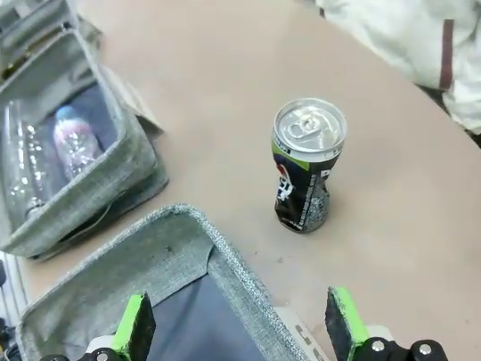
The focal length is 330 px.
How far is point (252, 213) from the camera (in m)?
0.35
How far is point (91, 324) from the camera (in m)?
0.31
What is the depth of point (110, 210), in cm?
37.2
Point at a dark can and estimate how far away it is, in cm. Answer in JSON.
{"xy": [310, 127], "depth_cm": 22.7}
